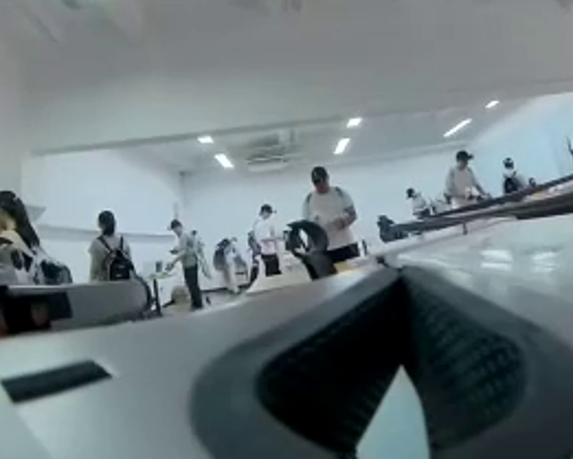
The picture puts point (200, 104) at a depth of 310 cm.
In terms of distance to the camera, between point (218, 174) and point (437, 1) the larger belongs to point (218, 174).
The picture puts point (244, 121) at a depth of 310 cm.
